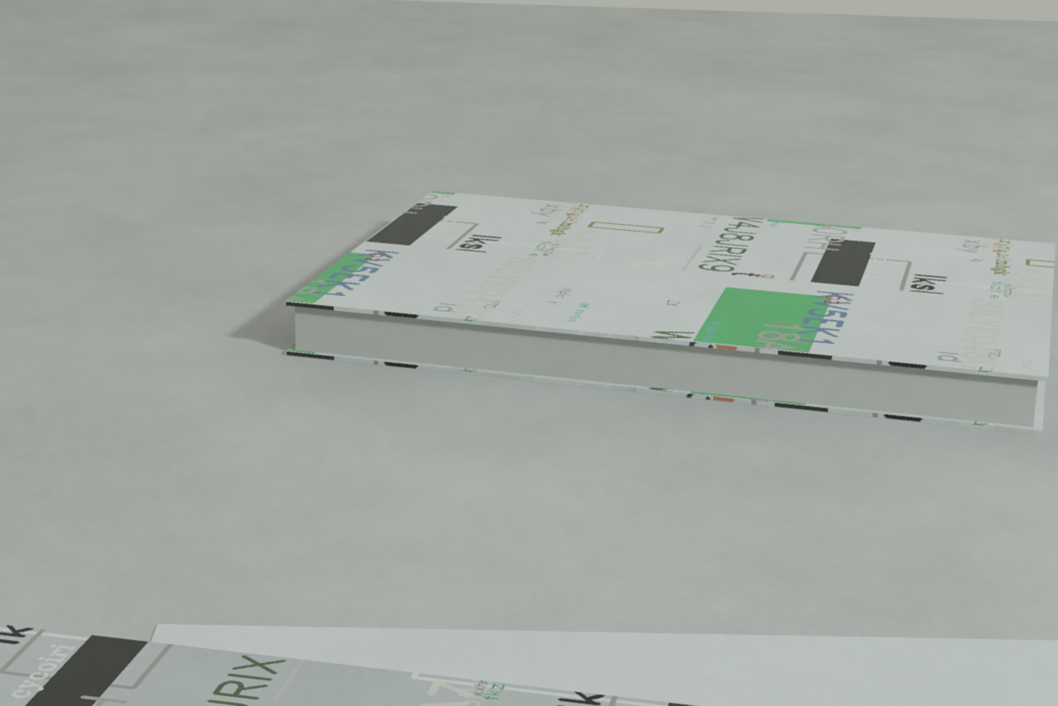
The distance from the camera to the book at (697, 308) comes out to 47.5 centimeters.
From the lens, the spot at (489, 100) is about 77.8 centimeters away.
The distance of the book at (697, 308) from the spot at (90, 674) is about 19.8 centimeters.
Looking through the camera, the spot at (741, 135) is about 72.8 centimeters away.
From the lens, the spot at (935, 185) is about 66.0 centimeters away.
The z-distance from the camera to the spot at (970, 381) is 43.9 centimeters.
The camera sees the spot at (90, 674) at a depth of 32.0 centimeters.
